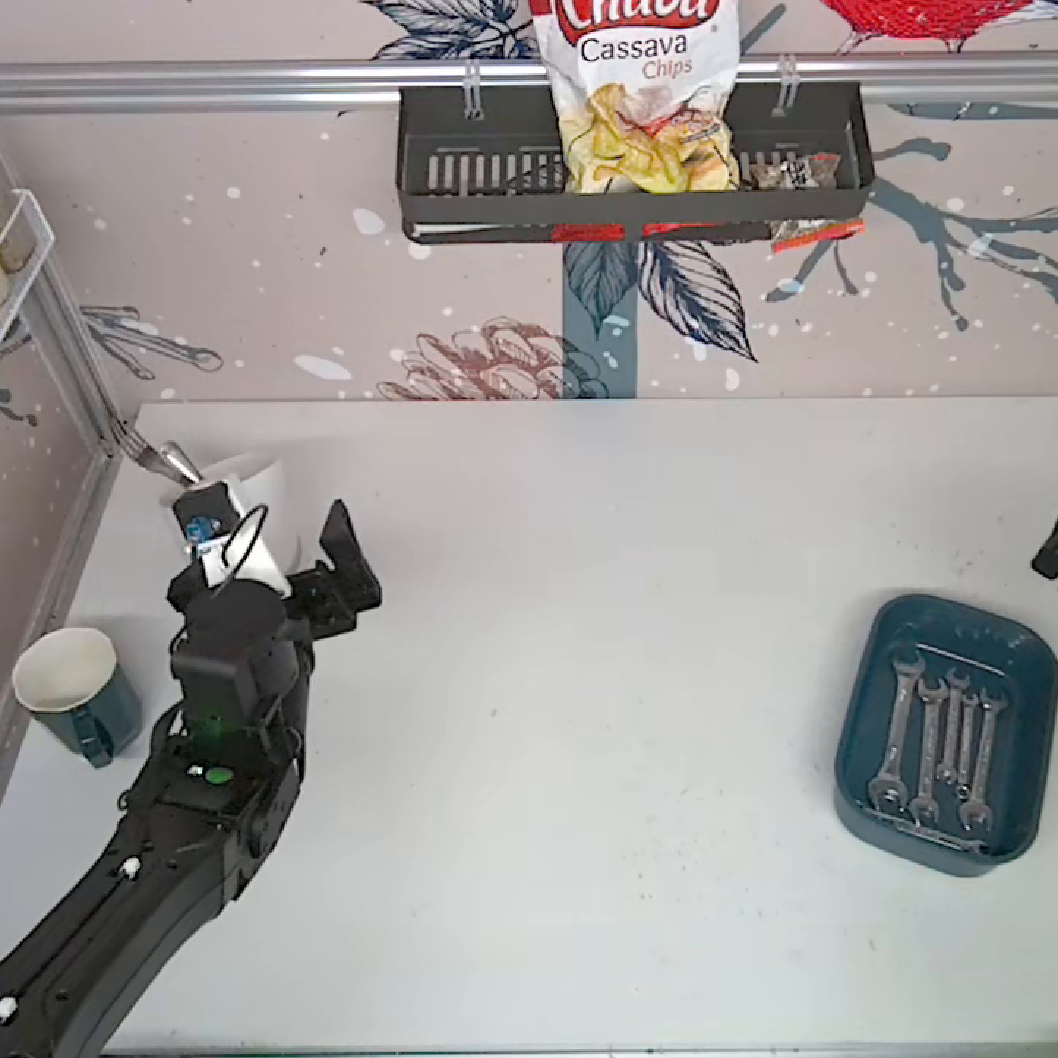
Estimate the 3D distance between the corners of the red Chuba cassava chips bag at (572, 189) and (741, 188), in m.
0.141
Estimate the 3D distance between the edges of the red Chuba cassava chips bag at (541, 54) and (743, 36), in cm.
16.0
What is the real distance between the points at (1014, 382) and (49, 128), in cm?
106.9
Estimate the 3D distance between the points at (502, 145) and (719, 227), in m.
0.214
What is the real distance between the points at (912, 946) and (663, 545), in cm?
44.8
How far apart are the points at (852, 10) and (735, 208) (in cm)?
22.2
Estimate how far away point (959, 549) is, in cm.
111.8
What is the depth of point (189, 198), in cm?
107.7
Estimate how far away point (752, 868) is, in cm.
89.5
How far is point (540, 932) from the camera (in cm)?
87.5
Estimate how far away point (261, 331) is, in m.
1.190
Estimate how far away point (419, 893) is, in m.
0.895
